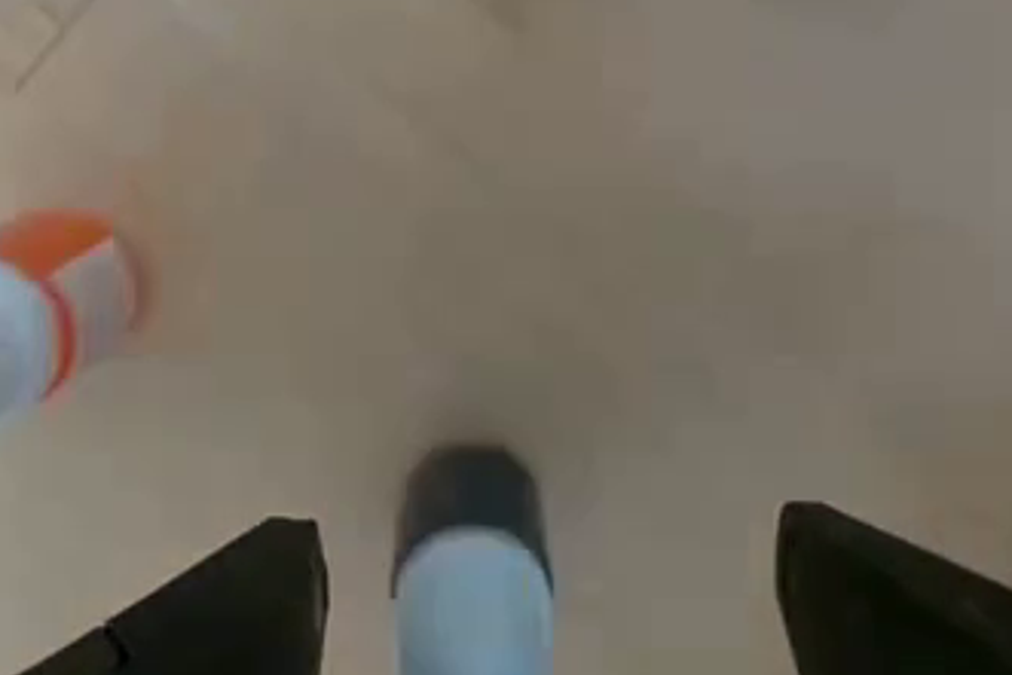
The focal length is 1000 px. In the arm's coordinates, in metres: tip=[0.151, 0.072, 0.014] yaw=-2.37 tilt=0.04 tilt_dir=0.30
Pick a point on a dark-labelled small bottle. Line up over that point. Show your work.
Dark-labelled small bottle: at (472, 591)
Spot straight below the gripper: (553, 437)
Offset right in the image ≈ -0.010 m
Offset up in the image ≈ -0.007 m
Image right, in the arm's axes = (cos(yaw), sin(yaw)) = (cos(-2.37), sin(-2.37)) = (-0.717, -0.697)
Image up, in the arm's axes = (-sin(yaw), cos(yaw)) = (0.697, -0.717)
Move = offset right × image right + offset up × image up = -0.010 × (-0.717, -0.697) + (-0.007) × (0.697, -0.717) = (0.002, 0.012) m
Goal = tip + move = (0.151, 0.072) + (0.002, 0.012) = (0.153, 0.084) m
Distance to move = √(0.002² + 0.012²) = 0.012 m
Lined up already (within 0.02 m)? 0.012 < 0.02, so yes
